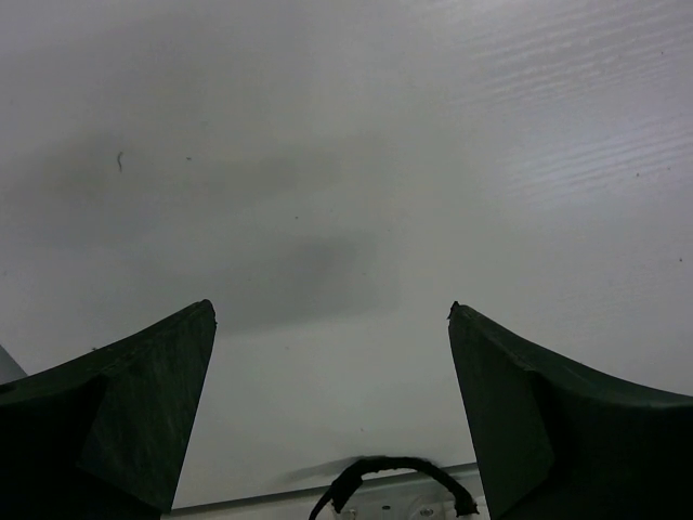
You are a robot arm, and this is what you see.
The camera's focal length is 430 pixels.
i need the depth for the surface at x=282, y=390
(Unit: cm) 27.5 centimeters
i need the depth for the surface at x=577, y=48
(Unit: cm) 17.4 centimeters
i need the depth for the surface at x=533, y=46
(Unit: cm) 17.3 centimeters
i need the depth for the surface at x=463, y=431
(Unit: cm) 29.4 centimeters
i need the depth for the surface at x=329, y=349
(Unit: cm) 25.7 centimeters
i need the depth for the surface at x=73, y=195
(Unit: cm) 20.8 centimeters
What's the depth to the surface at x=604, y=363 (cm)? 26.1 centimeters
